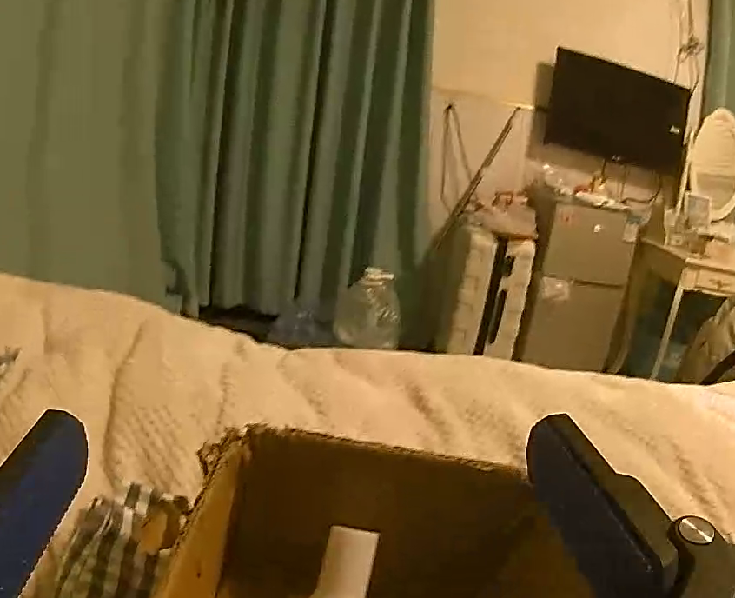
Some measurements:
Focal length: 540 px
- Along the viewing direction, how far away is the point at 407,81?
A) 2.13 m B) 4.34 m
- A) 2.13 m
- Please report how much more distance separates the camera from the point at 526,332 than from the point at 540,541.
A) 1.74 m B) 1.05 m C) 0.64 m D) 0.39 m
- A) 1.74 m
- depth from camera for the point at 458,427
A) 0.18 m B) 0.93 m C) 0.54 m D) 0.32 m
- C) 0.54 m
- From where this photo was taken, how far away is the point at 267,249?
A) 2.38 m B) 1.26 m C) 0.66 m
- A) 2.38 m
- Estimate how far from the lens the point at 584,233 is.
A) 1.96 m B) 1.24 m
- A) 1.96 m
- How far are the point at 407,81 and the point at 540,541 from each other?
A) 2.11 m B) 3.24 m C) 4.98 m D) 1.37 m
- A) 2.11 m
